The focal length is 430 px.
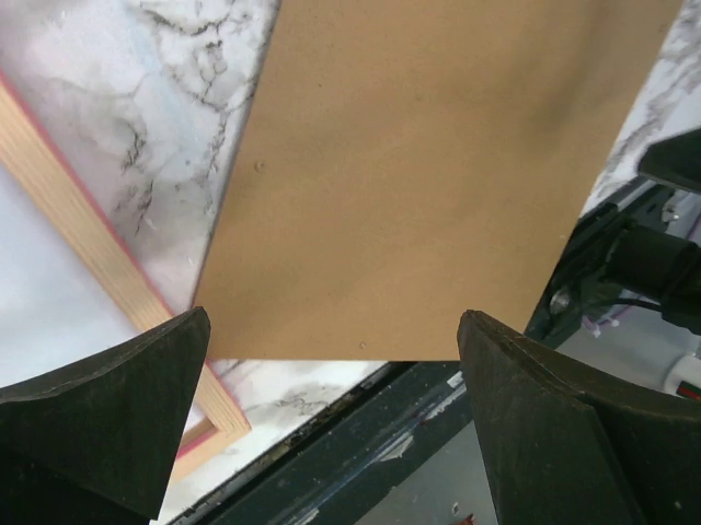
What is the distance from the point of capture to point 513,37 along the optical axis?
252 millimetres

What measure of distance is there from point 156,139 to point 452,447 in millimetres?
383

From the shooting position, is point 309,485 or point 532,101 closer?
point 532,101

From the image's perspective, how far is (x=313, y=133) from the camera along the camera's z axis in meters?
0.21

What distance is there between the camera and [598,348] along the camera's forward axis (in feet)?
1.71

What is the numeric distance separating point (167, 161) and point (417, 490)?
15.07 inches

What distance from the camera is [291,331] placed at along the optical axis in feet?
0.82

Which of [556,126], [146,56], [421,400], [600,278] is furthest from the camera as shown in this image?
[600,278]

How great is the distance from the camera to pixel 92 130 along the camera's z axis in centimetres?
16.3

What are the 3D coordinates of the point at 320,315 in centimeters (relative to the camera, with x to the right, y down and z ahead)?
(-2.0, 2.9, 25.7)

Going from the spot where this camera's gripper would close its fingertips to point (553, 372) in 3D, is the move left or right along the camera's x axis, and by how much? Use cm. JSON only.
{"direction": "right", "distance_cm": 4.8}

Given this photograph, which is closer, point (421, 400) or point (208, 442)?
point (208, 442)

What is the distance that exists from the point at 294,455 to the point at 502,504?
231 millimetres

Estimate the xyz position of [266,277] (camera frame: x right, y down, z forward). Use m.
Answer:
(-0.046, 0.005, 0.227)

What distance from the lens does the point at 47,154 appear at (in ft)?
0.46

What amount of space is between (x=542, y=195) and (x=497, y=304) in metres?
0.09

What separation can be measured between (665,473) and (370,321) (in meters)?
0.23

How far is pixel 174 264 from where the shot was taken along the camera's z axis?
20.1cm

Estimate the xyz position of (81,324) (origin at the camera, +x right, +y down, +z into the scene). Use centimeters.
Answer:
(-12.1, 2.5, 18.8)

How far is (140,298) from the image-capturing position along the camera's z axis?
17.9 cm

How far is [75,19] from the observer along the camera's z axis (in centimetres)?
14.7

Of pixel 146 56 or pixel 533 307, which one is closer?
pixel 146 56

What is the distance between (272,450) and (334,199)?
179mm

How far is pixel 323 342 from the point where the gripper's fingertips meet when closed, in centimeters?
12.1

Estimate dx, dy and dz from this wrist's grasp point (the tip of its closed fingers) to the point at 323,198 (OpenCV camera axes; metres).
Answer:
(-0.009, -0.055, 0.077)

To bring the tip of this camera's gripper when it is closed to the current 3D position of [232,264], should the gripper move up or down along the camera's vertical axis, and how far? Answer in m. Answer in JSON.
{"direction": "up", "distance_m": 0.021}

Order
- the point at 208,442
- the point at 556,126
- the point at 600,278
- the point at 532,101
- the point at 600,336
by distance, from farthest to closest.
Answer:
the point at 600,336 > the point at 600,278 > the point at 556,126 > the point at 532,101 > the point at 208,442
